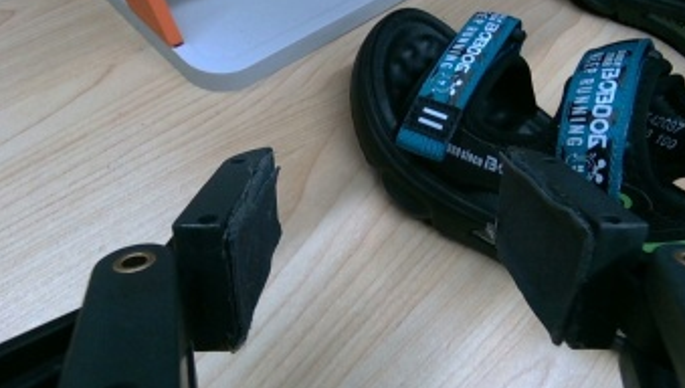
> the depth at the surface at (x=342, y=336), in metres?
0.163 m
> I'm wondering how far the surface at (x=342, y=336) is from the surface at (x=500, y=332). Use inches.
2.5 in
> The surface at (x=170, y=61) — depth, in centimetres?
22.0 cm
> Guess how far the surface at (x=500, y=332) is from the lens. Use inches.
6.7 in
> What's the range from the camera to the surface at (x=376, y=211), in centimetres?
19.2 cm
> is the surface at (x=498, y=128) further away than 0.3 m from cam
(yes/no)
no
